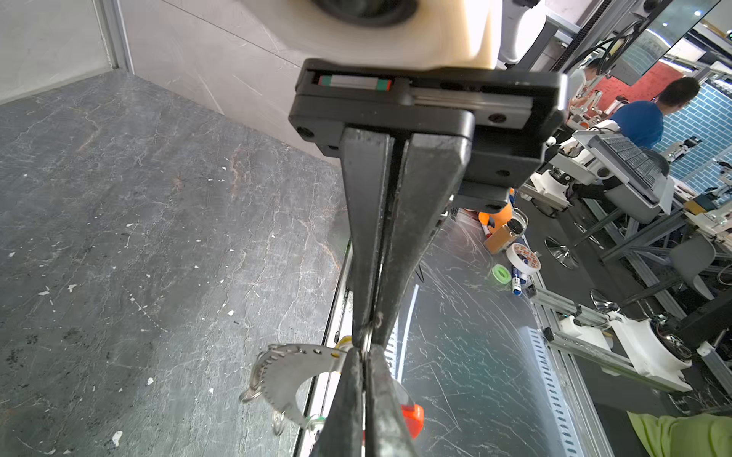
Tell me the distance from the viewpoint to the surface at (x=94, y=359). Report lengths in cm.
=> 31.2 centimetres
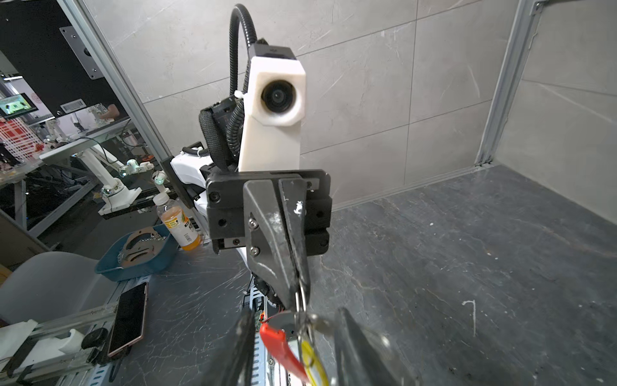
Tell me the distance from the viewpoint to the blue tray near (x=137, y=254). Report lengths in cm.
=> 72.2 centimetres
